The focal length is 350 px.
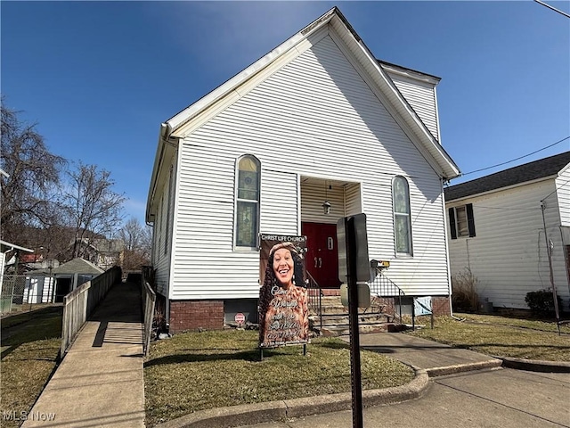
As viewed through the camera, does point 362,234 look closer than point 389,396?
Yes

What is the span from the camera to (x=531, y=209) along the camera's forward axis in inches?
659

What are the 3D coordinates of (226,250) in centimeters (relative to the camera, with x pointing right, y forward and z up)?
(-164, 996, -102)

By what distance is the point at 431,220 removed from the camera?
43.3ft

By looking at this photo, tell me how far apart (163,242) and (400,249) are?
28.5 ft

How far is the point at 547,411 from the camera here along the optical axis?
4938 mm

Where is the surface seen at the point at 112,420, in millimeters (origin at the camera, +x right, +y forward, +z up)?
(-2058, 4223, -2462)

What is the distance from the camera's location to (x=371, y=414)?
480 centimetres

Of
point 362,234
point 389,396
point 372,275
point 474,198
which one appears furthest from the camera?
point 474,198

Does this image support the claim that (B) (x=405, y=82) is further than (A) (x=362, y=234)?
Yes

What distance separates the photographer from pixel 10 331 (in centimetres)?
1223

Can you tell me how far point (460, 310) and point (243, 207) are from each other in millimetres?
14106

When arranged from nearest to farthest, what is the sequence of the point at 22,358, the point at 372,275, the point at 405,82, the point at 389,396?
the point at 389,396
the point at 22,358
the point at 372,275
the point at 405,82

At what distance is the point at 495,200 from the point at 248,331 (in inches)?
604

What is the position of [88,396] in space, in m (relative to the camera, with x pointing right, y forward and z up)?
(-2.76, 4.98, -2.56)

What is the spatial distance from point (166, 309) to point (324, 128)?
24.7 feet

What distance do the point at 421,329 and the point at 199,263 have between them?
685 centimetres

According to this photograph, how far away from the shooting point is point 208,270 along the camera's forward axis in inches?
380

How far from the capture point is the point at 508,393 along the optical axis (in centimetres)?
565

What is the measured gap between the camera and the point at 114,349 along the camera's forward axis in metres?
7.38

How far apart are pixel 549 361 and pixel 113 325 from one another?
10.8 meters

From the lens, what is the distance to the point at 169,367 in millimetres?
6086

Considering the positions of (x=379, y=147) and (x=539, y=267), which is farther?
(x=539, y=267)
